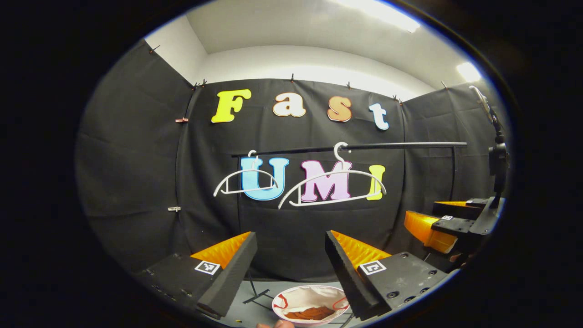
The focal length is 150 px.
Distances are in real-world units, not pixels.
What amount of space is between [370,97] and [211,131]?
4.504 feet

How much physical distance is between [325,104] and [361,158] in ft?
1.73

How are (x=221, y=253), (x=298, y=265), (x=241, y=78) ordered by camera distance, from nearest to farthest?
1. (x=221, y=253)
2. (x=298, y=265)
3. (x=241, y=78)

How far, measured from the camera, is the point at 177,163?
802 millimetres

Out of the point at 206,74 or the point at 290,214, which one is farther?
the point at 206,74

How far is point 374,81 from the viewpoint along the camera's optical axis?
44.90 inches

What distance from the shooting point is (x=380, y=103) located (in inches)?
40.90

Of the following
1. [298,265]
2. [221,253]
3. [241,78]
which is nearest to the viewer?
[221,253]

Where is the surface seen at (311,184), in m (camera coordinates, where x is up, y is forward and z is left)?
(-0.125, 0.903, -0.123)

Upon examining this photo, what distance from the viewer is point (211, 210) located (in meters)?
0.86

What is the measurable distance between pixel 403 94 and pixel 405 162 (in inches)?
40.97

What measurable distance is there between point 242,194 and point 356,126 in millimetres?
981

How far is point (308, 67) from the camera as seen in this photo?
3.665 feet

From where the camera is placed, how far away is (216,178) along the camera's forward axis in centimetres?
88.7

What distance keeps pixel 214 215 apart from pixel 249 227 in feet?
0.91

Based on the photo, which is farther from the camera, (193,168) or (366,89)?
(366,89)

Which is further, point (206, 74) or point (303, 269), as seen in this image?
point (206, 74)

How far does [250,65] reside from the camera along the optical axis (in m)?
1.11

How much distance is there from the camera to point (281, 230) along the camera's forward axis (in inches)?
33.58

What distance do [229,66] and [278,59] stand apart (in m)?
0.54

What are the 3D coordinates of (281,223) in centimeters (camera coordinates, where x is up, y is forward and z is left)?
(-40.7, 85.6, 6.4)

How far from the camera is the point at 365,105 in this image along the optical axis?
40.23 inches

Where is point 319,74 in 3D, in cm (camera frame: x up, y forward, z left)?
(99.5, 110.4, -26.3)
